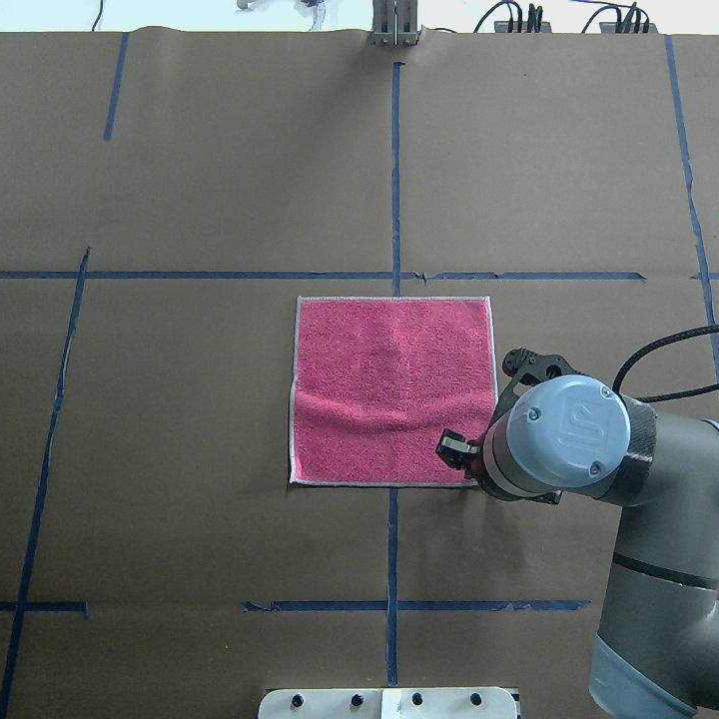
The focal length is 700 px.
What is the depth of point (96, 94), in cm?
98.9
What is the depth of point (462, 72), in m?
1.019
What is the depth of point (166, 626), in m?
0.745
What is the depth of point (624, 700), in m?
0.483
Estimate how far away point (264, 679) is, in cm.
73.1
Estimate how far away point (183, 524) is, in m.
0.785
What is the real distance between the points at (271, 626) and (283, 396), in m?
0.258
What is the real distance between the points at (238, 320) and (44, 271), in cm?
26.2
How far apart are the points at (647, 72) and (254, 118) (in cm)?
57.3
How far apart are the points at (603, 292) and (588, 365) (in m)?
0.105
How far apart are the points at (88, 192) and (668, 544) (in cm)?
83.5
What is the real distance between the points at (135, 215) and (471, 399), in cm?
50.9
